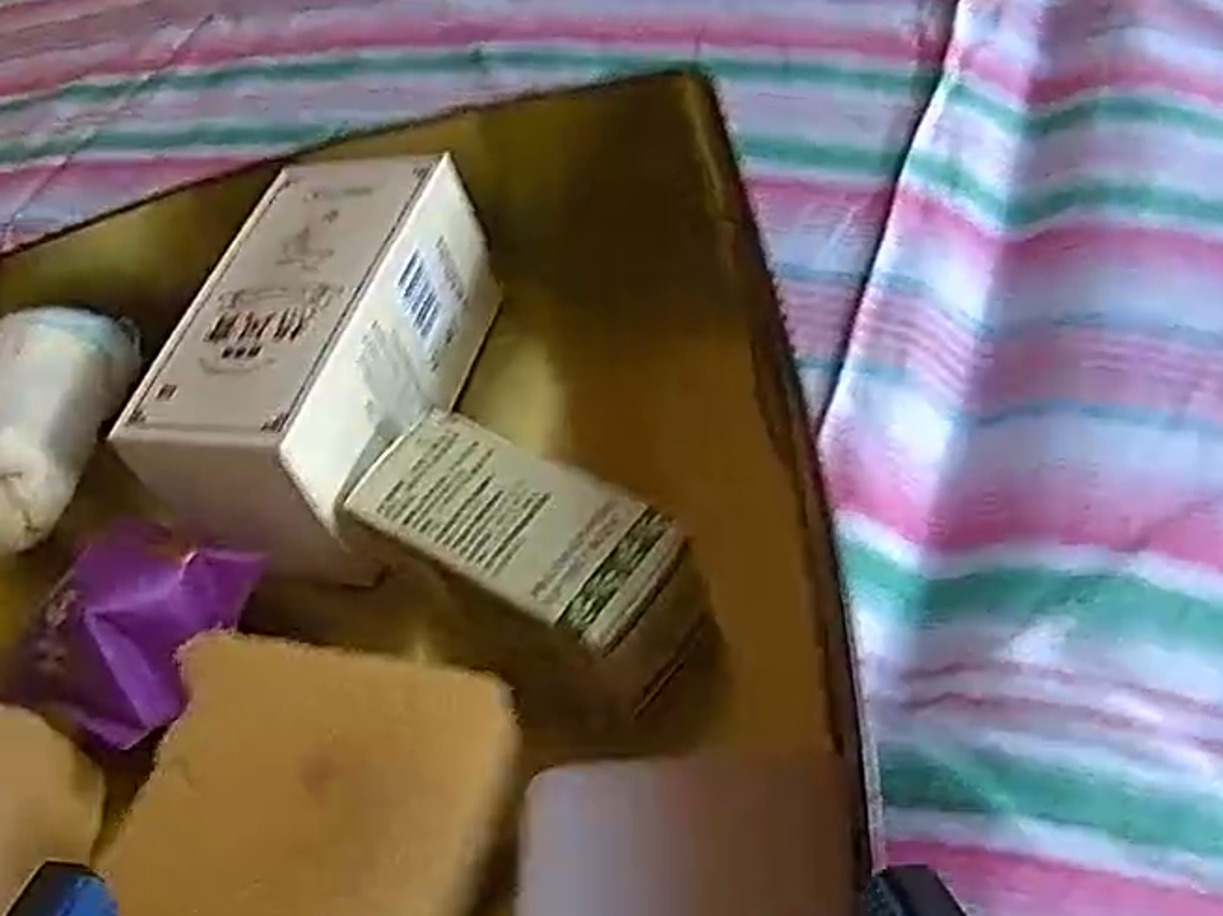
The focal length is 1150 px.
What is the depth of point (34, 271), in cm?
33.0
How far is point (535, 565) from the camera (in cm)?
21.9
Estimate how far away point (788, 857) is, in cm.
18.2
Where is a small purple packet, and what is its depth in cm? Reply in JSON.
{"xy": [139, 591], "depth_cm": 24.8}
